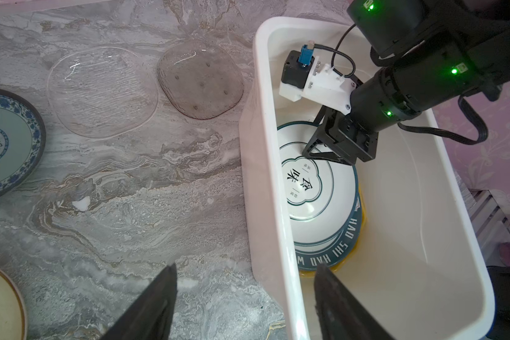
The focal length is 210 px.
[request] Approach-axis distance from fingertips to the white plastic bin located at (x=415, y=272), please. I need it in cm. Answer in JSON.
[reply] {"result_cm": 11.2}
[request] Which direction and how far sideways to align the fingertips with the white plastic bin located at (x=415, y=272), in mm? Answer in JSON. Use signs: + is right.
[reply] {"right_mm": 218}
